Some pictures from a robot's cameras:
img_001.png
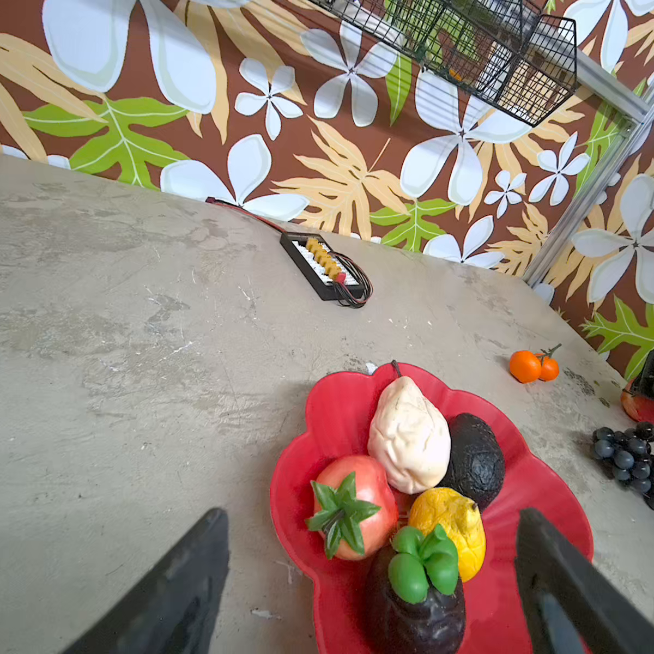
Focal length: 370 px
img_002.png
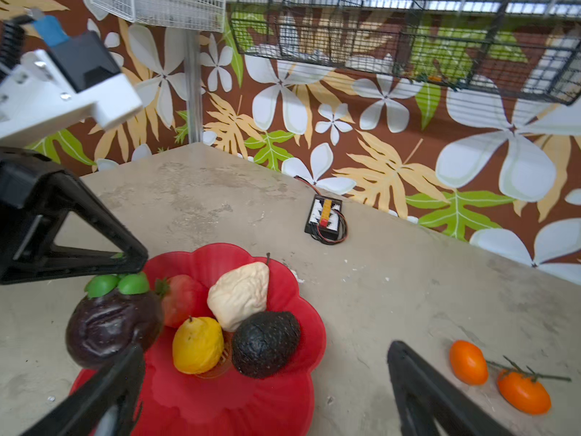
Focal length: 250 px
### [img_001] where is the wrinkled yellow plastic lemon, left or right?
right

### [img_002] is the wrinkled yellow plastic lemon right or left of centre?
left

